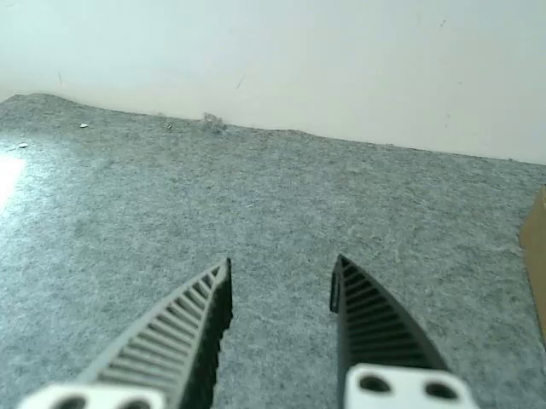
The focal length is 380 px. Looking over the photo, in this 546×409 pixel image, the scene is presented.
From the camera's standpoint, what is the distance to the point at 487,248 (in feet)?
1.026

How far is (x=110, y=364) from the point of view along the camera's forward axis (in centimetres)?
8.2

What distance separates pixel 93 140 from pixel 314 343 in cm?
33.9

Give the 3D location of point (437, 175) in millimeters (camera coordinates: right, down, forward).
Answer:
(170, -32, 395)

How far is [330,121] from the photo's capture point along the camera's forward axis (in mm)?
446

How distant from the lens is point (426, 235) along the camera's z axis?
323 mm

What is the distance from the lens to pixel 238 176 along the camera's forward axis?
1.257ft

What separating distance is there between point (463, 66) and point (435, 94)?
0.035m

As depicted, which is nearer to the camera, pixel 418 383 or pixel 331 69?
pixel 418 383

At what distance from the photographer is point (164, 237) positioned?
12.30 inches

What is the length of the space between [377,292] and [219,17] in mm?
377

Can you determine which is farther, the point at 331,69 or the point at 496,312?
the point at 331,69

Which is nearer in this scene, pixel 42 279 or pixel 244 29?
pixel 42 279

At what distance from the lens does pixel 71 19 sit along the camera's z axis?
44.0 centimetres

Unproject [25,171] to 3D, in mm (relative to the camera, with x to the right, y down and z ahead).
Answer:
(-244, -35, 382)

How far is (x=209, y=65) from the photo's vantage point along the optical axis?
0.437 m

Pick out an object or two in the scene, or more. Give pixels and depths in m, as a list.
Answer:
- white wall (273, 60): 0.417 m
- box (539, 247): 0.274 m

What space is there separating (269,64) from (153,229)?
0.223 metres
